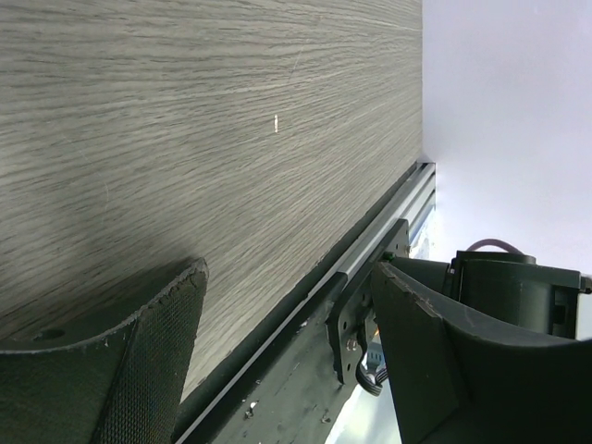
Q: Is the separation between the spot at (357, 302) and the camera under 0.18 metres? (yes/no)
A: No.
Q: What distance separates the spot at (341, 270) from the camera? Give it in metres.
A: 0.290 metres.
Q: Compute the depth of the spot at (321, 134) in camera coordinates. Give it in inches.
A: 9.2 inches.
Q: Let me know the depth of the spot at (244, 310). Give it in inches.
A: 7.1 inches.
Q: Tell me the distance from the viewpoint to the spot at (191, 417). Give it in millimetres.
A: 163 millimetres.
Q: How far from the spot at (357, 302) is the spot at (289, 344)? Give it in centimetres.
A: 8.9 centimetres.
